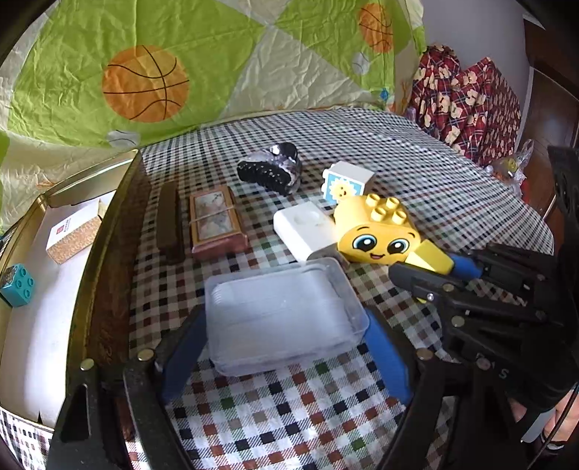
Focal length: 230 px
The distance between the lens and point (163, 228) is 15.3 cm.
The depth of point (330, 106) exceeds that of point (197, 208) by 30.1 cm.
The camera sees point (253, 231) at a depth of 18.3 cm.
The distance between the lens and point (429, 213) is 20.9 cm.
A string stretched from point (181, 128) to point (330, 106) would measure 34.2 cm.
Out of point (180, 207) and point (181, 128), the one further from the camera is point (181, 128).
